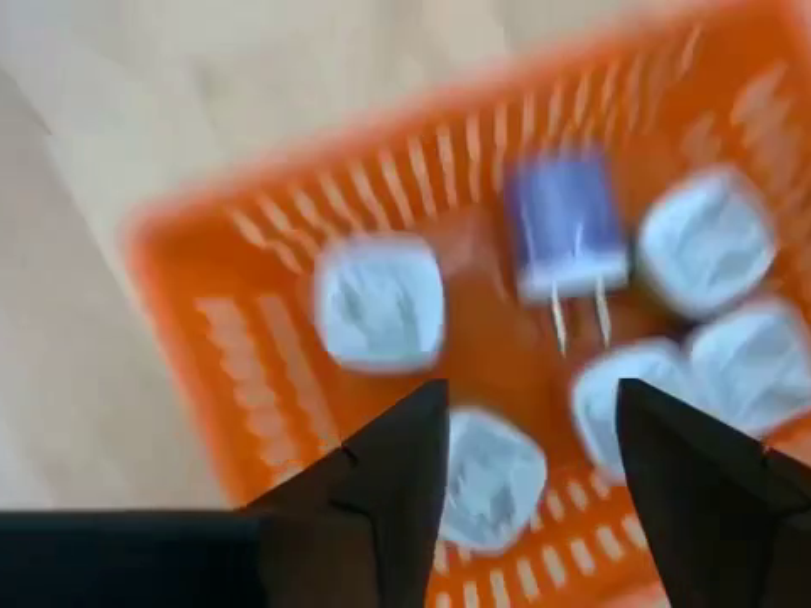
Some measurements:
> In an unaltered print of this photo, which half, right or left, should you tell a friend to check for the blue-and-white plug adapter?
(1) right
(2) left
(1)
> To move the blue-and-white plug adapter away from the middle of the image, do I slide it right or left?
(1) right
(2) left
(1)
